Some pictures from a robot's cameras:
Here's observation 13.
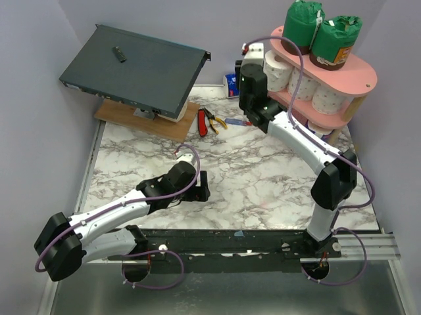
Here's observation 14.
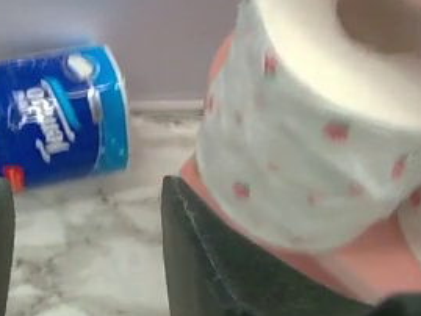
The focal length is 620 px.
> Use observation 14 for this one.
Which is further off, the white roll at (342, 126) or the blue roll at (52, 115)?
The blue roll.
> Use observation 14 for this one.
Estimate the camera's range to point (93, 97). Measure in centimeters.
About 45.7 cm.
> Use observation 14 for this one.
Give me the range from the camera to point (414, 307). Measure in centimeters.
About 3.7 cm.
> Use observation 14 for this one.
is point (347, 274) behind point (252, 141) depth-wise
Yes.
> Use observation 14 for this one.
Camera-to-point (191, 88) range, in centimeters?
About 59.5 cm.
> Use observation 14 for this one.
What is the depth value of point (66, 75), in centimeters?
About 45.6 cm.
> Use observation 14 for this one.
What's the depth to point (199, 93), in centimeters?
About 60.4 cm.
